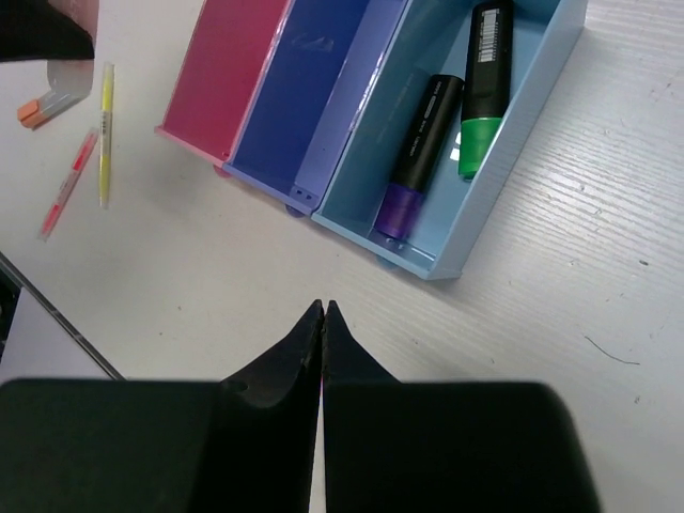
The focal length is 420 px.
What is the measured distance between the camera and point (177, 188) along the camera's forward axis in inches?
15.27

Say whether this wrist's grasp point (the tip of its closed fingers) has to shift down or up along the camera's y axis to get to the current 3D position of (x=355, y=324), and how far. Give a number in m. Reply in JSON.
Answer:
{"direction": "down", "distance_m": 0.027}

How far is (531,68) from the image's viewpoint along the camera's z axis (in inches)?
7.29

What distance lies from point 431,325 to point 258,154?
16.2 centimetres

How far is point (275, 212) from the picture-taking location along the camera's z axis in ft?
1.100

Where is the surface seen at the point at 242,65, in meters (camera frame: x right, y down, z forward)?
(-0.079, -0.154, 0.326)

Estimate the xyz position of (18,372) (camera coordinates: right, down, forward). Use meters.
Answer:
(-0.396, 0.134, 0.506)

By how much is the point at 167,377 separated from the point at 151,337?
0.043 meters

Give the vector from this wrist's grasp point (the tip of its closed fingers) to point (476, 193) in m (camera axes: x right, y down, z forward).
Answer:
(0.072, -0.050, 0.056)

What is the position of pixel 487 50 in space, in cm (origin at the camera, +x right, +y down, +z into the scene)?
(8.6, -12.5, 24.5)

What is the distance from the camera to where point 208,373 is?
0.364 m

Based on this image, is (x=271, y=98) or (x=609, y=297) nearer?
(x=609, y=297)

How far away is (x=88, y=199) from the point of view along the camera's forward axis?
45.2cm

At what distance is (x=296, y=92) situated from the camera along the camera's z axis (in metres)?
0.282

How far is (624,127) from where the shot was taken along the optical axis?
0.747ft

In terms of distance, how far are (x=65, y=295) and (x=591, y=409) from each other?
1.677ft

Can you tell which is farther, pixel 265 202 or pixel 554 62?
pixel 265 202

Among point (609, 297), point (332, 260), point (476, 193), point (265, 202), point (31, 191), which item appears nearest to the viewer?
point (476, 193)

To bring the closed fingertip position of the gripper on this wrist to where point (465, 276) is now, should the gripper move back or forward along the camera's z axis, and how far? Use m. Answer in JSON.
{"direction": "forward", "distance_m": 0.116}

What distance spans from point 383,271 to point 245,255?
0.405ft

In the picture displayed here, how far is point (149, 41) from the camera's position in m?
0.413

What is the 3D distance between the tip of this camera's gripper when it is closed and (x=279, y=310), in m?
0.188

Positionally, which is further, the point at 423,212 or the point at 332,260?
the point at 332,260

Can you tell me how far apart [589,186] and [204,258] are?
0.297 m

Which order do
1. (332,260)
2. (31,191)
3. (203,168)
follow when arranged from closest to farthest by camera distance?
(332,260) < (203,168) < (31,191)

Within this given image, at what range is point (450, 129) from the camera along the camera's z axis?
270 mm

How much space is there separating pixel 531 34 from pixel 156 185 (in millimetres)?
336
